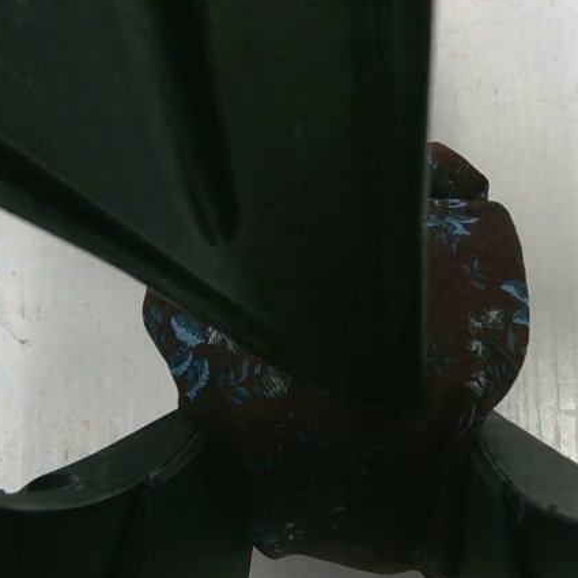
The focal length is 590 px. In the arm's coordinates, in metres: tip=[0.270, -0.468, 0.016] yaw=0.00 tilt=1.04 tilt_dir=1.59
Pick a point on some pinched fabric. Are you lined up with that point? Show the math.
Pinched fabric: at (358, 483)
Where the gripper would land if it went straight down: (349, 374)
Offset right in the image ~ 0.005 m
Offset up in the image ~ -0.019 m
Image right, in the arm's axes = (cos(yaw), sin(yaw)) = (cos(0.00), sin(0.00)) = (1.000, 0.000)
Image up, in the arm's axes = (-sin(yaw), cos(yaw)) = (0.000, 1.000)
Move = offset right * image right + offset up * image up = 0.005 * (1.000, 0.000) + (-0.019) * (0.000, 1.000) = (0.005, -0.019) m
Target = tip + move = (0.270, -0.468) + (0.005, -0.019) = (0.275, -0.487) m
Distance to move = sqrt(0.005**2 + (-0.019)**2) = 0.01965 m
Lined up (within 0.02 m)? 0.01965 < 0.02, so yes
